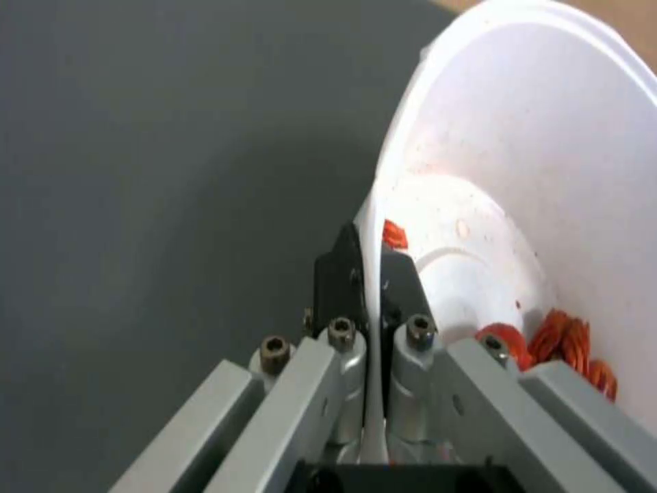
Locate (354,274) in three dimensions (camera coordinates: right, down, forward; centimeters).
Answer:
(0.9, 0.7, 11.4)

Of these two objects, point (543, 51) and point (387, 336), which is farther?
point (543, 51)

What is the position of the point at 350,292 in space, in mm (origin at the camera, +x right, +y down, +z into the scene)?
(7, 11, 110)

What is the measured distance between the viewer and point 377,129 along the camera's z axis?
275mm

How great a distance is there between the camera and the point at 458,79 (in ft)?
0.549

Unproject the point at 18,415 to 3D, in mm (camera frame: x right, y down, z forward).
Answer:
(-139, 57, 147)

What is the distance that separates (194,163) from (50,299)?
0.092 meters

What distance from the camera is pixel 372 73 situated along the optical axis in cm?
29.3

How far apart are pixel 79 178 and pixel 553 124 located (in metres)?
0.271

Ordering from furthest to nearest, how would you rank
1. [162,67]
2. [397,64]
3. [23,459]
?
[397,64] > [162,67] > [23,459]

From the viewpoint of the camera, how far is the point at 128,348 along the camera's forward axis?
0.554 ft

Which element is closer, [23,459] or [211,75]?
[23,459]

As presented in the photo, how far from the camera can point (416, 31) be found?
334mm

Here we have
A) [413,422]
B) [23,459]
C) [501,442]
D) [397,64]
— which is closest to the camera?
[501,442]

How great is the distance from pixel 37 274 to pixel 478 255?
0.811 feet

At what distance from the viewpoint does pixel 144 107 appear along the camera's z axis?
0.689 ft

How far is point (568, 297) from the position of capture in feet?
0.713

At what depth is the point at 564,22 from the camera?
0.520ft

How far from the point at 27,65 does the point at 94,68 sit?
0.033 m

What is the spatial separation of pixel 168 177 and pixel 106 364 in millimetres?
86

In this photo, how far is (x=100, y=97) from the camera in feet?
0.662

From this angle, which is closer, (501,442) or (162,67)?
(501,442)

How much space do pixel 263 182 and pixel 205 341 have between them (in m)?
0.086
